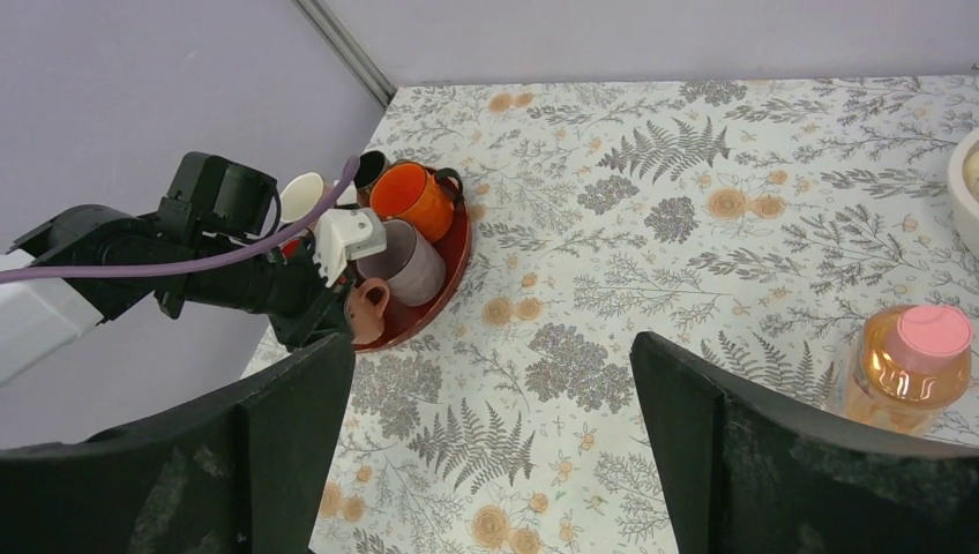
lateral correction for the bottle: Right.
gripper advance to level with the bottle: 0.056 m.
